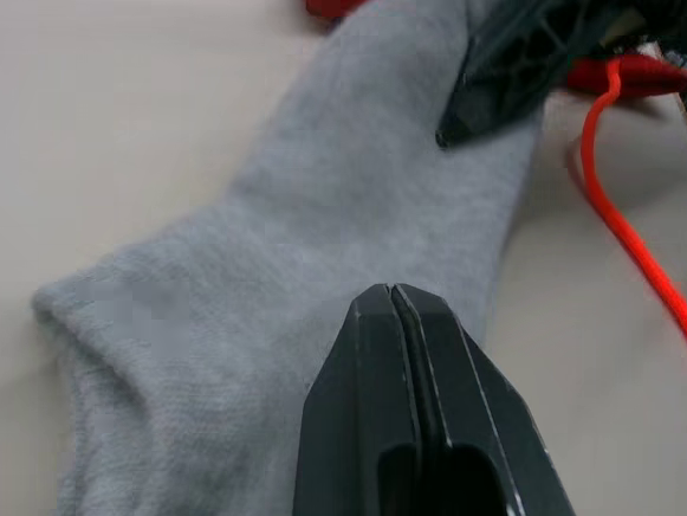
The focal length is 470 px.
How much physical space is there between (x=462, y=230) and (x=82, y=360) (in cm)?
9.8

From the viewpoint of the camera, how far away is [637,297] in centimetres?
15.7

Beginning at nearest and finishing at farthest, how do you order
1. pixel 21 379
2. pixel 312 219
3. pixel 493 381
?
pixel 493 381 < pixel 21 379 < pixel 312 219

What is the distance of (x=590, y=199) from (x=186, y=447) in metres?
0.18

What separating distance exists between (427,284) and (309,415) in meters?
0.06

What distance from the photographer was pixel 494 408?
60 millimetres

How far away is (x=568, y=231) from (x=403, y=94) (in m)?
0.08

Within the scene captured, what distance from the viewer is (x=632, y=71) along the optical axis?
251 mm

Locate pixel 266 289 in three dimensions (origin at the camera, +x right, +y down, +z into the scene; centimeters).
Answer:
(-1.8, 0.7, 11.0)

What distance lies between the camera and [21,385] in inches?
3.55

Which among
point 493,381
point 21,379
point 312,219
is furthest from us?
point 312,219

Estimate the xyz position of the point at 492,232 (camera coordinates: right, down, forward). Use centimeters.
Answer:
(4.3, -0.7, 13.5)

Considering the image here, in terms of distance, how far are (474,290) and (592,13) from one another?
9.5 centimetres

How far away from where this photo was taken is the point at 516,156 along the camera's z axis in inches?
5.99

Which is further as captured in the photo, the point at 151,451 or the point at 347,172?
the point at 347,172

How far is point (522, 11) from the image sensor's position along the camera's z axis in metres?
0.14

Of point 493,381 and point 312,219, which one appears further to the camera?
point 312,219

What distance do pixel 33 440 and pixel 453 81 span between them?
0.14 meters

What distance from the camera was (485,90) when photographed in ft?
0.47

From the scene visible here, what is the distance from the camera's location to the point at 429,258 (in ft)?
0.41

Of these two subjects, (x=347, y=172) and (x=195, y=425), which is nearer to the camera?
(x=195, y=425)

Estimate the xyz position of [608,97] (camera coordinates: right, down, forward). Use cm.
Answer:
(13.5, -8.2, 23.7)

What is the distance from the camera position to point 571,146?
0.725ft
